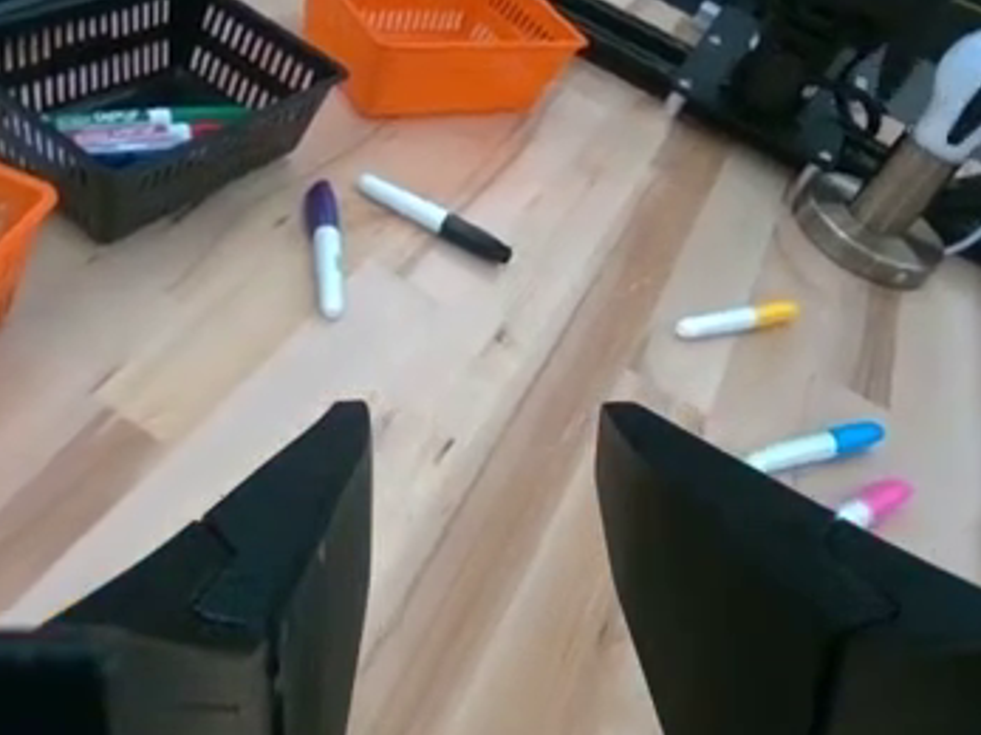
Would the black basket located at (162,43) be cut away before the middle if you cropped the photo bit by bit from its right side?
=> no
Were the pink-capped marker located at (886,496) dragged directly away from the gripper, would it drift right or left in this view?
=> right
